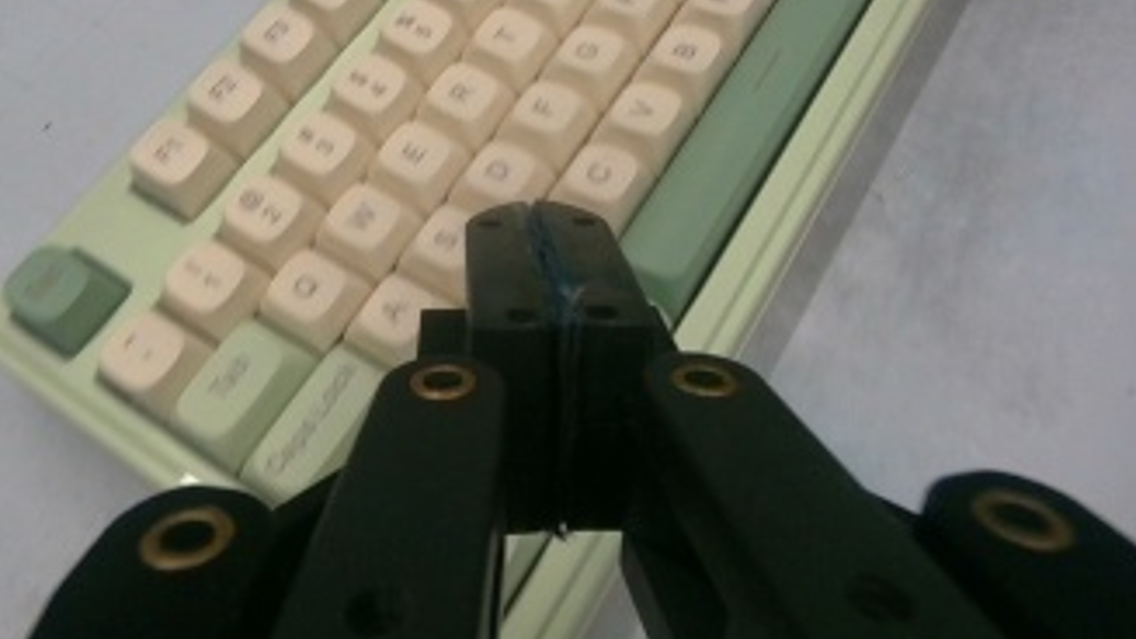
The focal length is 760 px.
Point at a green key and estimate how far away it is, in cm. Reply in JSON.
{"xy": [64, 293], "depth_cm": 15.3}
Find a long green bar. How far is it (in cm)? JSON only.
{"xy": [762, 71], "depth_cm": 16.3}
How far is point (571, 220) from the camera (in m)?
0.12
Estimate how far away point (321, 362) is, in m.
0.15
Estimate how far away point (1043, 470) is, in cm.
14.7
